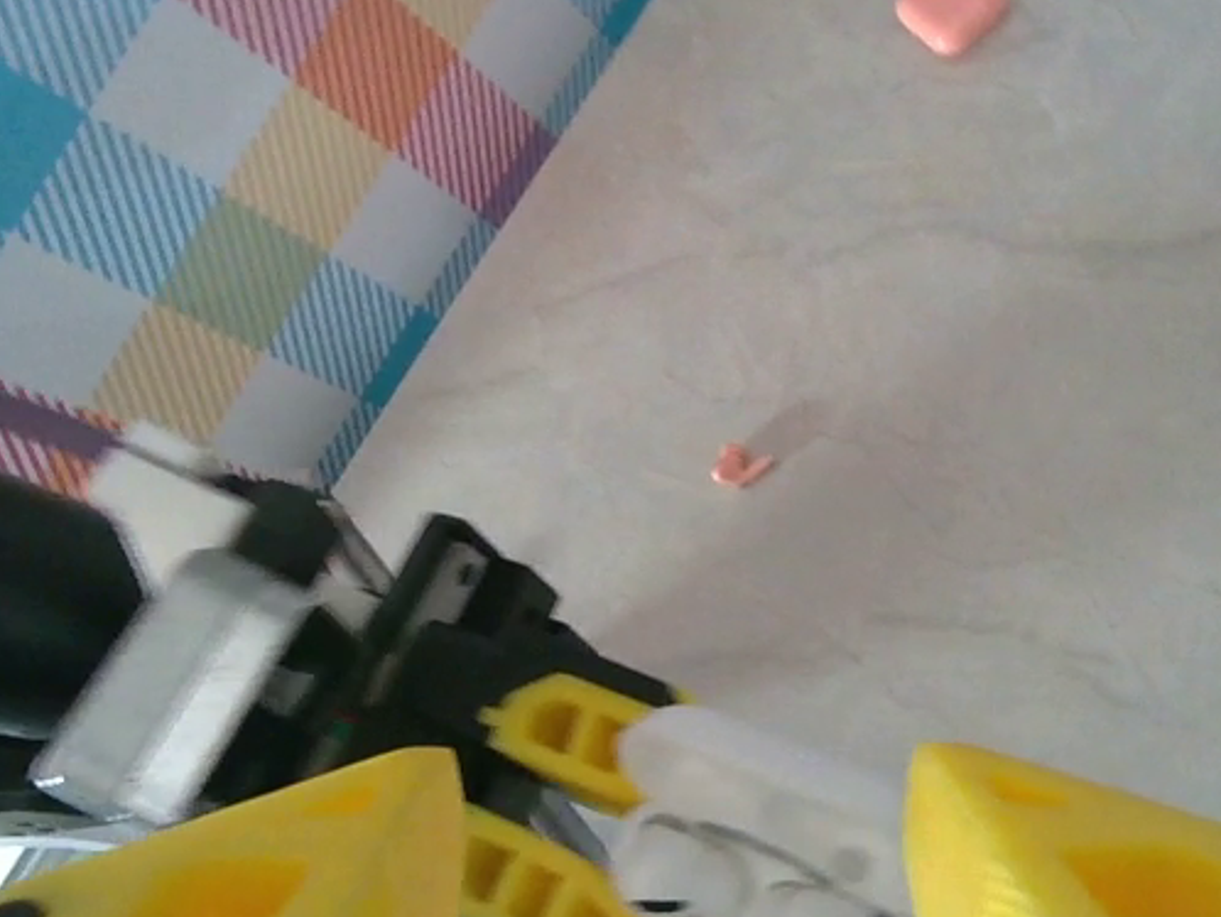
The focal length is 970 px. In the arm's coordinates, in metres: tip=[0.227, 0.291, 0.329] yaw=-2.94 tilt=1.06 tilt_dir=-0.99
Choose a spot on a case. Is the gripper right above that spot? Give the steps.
Case: pixel (751, 785)
Spot straight below the gripper: (1193, 897)
Offset right in the picture ≈ -0.030 m
Offset up in the picture ≈ 0.011 m
Picture right, in the arm's axes = (cos(yaw), sin(yaw)) = (cos(-2.94), sin(-2.94)) = (-0.980, -0.200)
Picture up, in the arm's axes = (-sin(yaw), cos(yaw)) = (0.200, -0.980)
Move = offset right × picture right + offset up × picture up = -0.030 × (-0.980, -0.200) + 0.011 × (0.200, -0.980) = (0.032, -0.005) m
New position = tip + move = (0.227, 0.291) + (0.032, -0.005) = (0.259, 0.286) m
Length of the move = √(0.032² + (-0.005)²) = 0.032 m
Lined up (within 0.02 m)? 0.032 ≥ 0.02, so no
